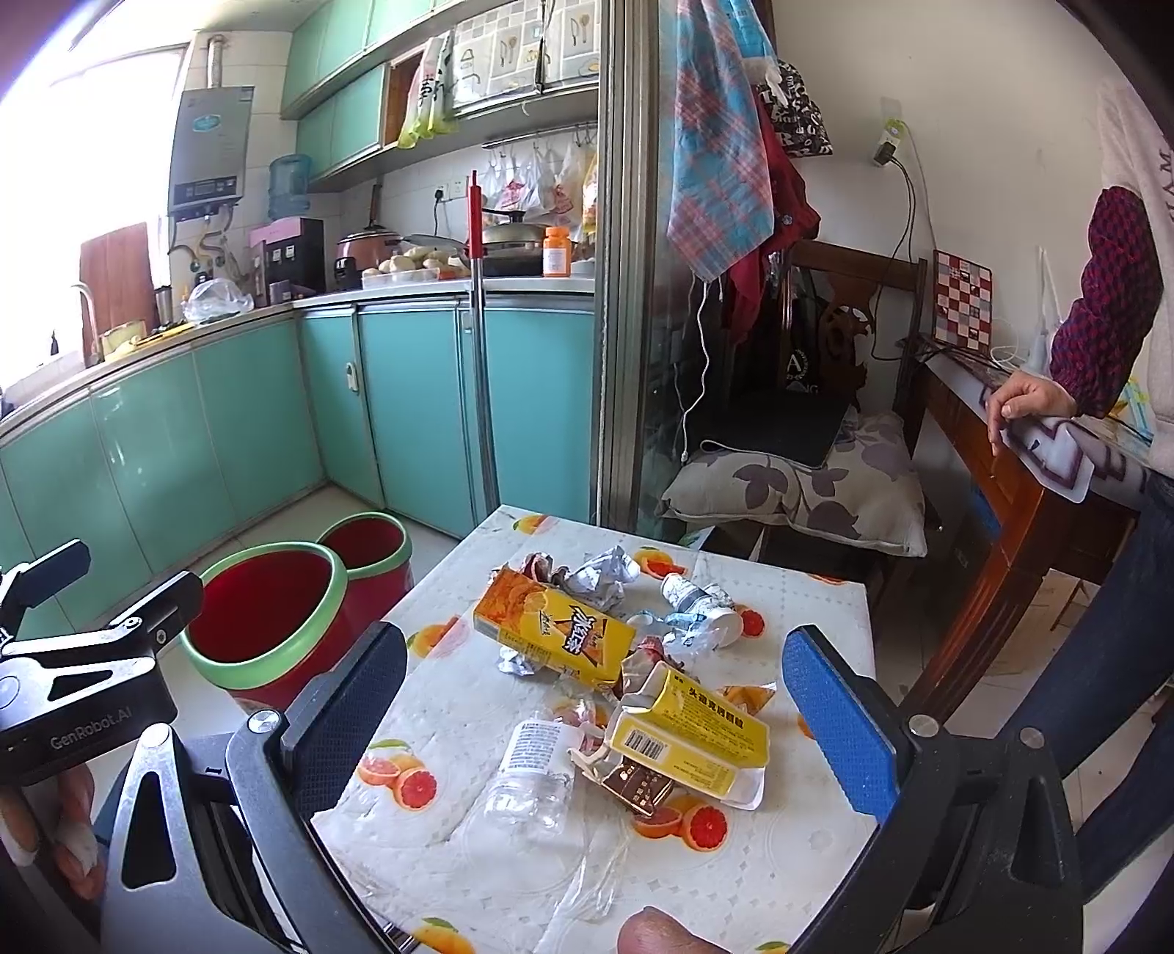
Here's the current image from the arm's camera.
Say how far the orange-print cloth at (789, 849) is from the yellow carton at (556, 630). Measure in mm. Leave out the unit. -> 275
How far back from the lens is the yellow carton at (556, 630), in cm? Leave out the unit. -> 36.8
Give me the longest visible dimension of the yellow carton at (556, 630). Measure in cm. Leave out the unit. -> 13.0
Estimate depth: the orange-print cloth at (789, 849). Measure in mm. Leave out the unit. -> 246
